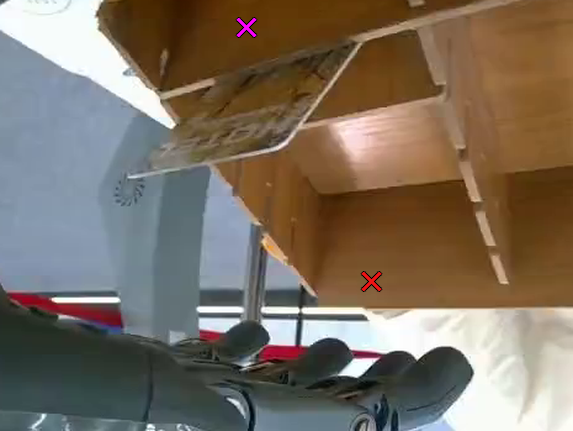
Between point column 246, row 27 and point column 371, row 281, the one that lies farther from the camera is point column 371, row 281.
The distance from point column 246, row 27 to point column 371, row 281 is 13.5 centimeters.
